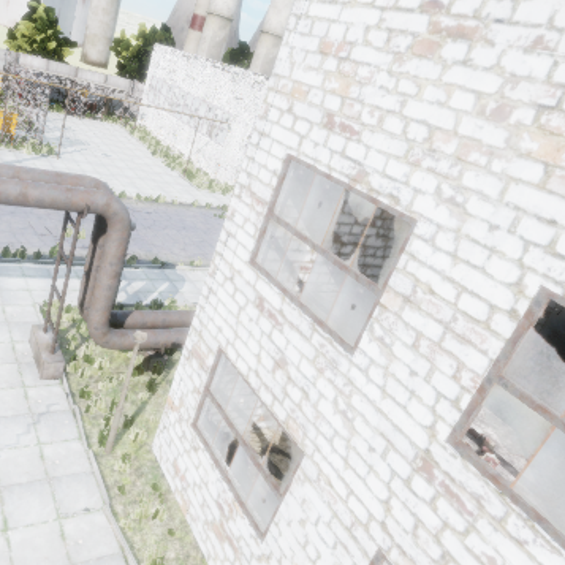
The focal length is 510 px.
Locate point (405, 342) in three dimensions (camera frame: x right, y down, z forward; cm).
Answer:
(150, 75, 686)

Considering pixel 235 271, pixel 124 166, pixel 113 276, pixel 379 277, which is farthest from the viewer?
pixel 124 166

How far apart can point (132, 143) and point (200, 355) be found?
1395 inches

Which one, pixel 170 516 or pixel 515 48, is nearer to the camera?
pixel 515 48

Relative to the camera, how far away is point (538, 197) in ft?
18.7

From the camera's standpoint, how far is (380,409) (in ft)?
23.4

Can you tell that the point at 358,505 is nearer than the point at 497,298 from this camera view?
No

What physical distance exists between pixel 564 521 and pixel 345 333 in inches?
177

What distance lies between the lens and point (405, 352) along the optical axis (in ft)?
22.5

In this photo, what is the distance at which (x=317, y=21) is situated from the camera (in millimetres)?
8153

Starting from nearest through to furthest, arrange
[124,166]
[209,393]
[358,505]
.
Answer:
1. [358,505]
2. [209,393]
3. [124,166]

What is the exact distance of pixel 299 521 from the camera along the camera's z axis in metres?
8.26

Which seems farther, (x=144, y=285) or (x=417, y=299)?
(x=144, y=285)

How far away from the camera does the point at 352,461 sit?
24.6 feet

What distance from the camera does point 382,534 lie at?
7094 mm

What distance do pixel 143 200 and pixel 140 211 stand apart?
83.4 inches

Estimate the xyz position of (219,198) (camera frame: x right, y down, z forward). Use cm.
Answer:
(-456, -587, 3471)

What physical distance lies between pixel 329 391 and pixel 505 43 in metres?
4.93

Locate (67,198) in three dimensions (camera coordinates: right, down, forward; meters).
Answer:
(-4.89, -1.91, 10.75)

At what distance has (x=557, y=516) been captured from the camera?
7.91 m

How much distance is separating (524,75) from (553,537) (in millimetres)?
4691

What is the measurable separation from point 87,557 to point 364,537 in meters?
5.41

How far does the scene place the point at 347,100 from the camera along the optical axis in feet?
25.1
